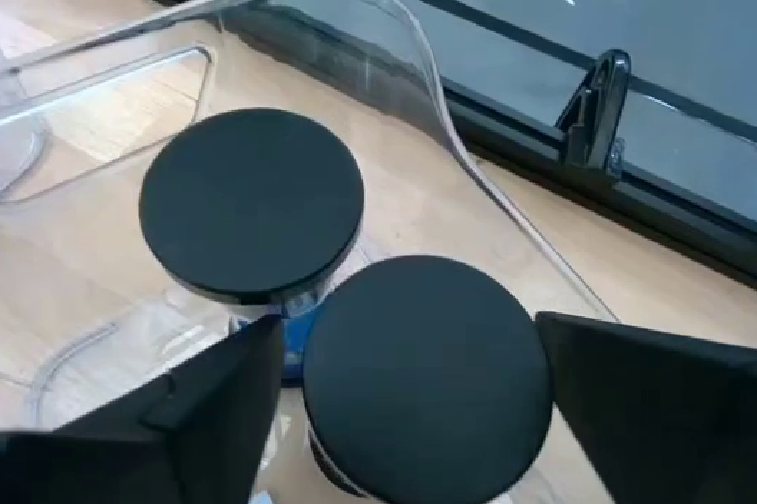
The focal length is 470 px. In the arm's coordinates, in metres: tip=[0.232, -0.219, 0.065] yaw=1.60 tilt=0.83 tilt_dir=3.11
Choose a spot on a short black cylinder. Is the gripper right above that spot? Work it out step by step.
Short black cylinder: pixel (425, 375)
Spot straight below the gripper: (416, 335)
Gap right in the image ~ -0.001 m
Gap up in the image ~ -0.014 m
Image right, in the arm's axes = (cos(yaw), sin(yaw)) = (cos(1.60), sin(1.60)) = (-0.029, 1.000)
Image up, in the arm's axes = (-sin(yaw), cos(yaw)) = (-1.000, -0.029)
Move = gap right * image right + gap up * image up = -0.001 * (-0.029, 1.000) + (-0.014) * (-1.000, -0.029) = (0.014, -0.001) m
New position = tip + move = (0.232, -0.219) + (0.014, -0.001) = (0.246, -0.220) m
Length of the move = sqrt(0.014**2 + (-0.001)**2) = 0.014 m
Lined up (within 0.02 m)? 0.014 < 0.02, so yes
